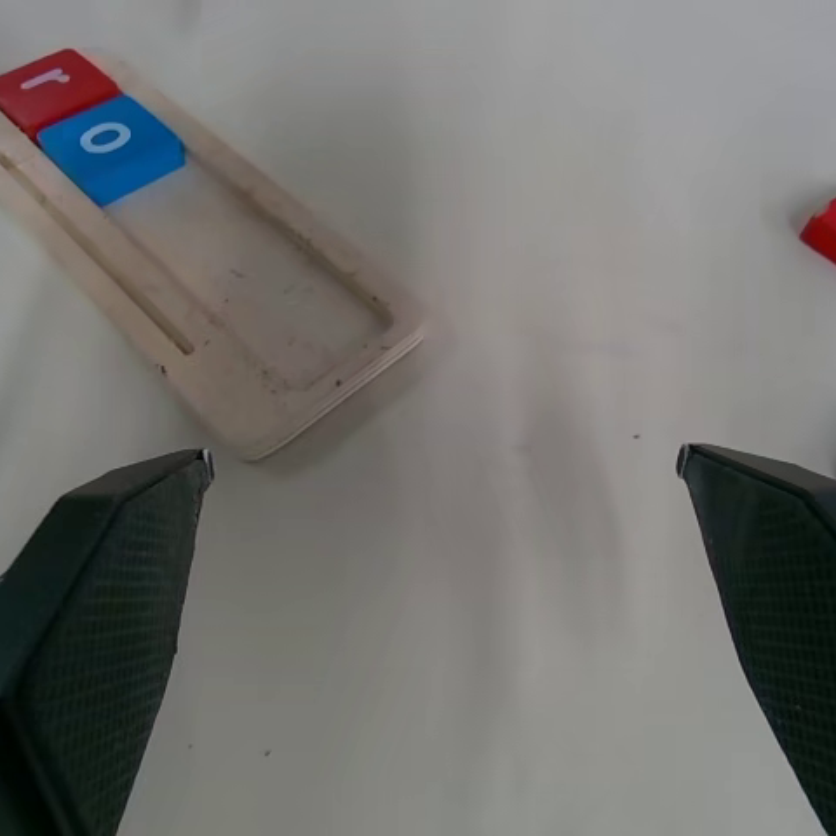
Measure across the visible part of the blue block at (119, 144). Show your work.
Real size ≈ 3.4 cm
Opposite edges: (65, 172), (161, 124)
Size in pixels = √((161 - 65)² + (172 - 124)²) = 107 px
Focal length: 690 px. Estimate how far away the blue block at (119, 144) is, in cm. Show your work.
Depth = focal length · real size / size in pixels = 690 · 3.4 / 107 = 21.9 cm
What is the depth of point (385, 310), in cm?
18.4
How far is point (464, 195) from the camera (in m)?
0.212
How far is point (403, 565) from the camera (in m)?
0.146
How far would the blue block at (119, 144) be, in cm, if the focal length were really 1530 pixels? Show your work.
Depth = focal length · real size / size in pixels = 1530 · 3.4 / 107 = 48.6 cm
